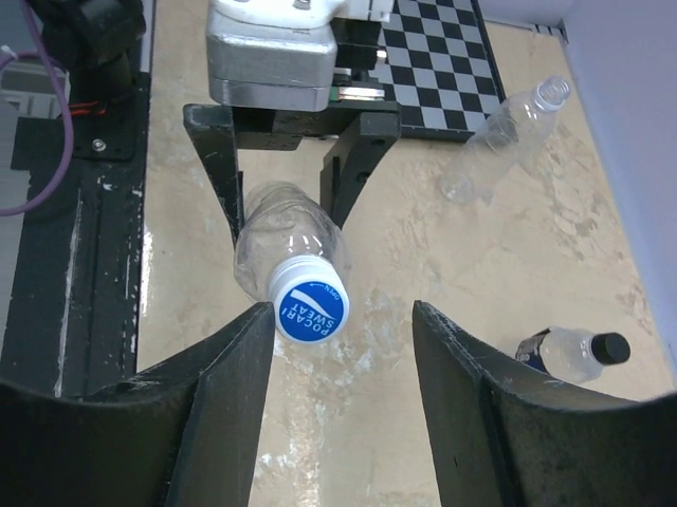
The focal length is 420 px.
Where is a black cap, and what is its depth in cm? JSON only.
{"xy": [609, 348], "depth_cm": 38.3}
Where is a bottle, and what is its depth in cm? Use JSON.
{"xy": [292, 258], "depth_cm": 16.7}
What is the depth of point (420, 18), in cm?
66.2
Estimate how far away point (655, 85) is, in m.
0.647
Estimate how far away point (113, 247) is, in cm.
43.5
